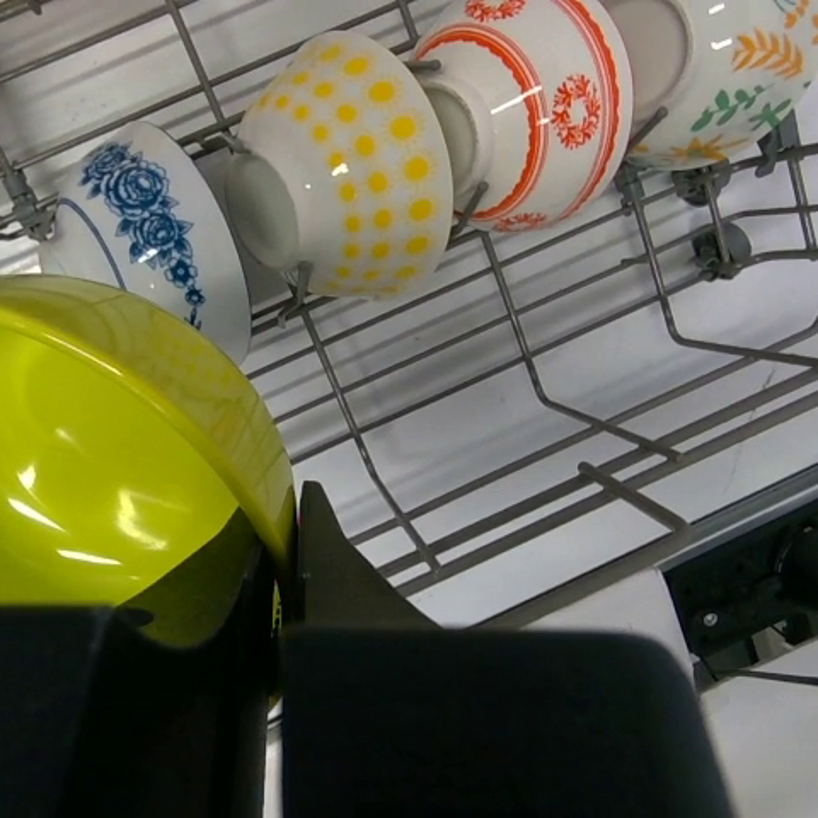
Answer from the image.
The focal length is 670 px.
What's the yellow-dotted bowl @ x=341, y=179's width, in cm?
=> 9.1 cm.
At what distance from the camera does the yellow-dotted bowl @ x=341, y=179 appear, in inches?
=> 10.2 in.
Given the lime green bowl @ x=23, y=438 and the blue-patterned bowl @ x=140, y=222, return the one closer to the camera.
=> The lime green bowl.
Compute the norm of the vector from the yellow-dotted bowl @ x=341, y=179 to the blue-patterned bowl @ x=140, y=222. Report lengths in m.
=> 0.079 m.
